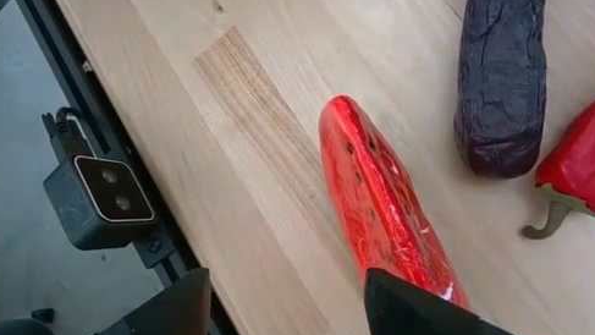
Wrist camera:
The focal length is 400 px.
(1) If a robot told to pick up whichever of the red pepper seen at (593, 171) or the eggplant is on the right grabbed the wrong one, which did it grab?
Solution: the eggplant
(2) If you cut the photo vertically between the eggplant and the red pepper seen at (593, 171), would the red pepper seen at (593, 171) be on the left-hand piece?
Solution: no
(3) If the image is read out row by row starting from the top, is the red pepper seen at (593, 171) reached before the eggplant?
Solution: no
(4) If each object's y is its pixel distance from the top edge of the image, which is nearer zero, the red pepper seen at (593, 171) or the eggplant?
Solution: the eggplant
